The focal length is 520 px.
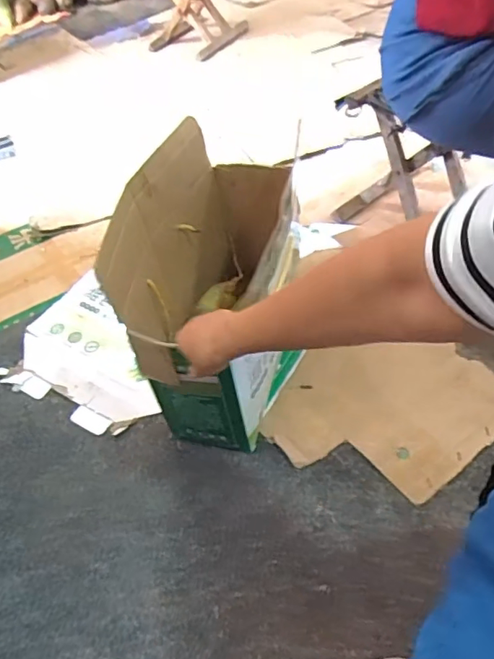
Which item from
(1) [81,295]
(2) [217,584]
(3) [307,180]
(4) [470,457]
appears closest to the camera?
(2) [217,584]

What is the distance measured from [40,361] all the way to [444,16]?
82.6 cm

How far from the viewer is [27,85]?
1735 mm

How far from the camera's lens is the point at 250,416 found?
0.74m

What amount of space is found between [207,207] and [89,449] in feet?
1.41

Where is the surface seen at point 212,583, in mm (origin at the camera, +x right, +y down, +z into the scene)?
(-45, 334, 682)

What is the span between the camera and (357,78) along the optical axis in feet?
5.39

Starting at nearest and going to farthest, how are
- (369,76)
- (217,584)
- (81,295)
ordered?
(217,584)
(81,295)
(369,76)

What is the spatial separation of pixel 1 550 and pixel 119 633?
21.2 cm

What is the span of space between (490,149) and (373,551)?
0.59 m

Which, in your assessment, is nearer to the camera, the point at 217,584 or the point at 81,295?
the point at 217,584

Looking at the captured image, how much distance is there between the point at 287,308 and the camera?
0.41 metres

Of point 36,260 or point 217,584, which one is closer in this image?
point 217,584

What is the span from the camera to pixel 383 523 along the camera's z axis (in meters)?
0.71

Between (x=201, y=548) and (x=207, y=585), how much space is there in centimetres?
4.9

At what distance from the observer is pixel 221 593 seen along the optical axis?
2.208 ft

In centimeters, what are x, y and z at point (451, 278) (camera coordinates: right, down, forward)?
(9.8, -2.4, 25.2)

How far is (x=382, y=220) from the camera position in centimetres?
112.4

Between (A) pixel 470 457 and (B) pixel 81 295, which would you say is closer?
(A) pixel 470 457

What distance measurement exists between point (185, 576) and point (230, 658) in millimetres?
113

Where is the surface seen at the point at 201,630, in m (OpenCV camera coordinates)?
(-0.056, 0.375, 0.646)

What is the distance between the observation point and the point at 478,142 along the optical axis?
0.74m

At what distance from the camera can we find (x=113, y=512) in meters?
0.75
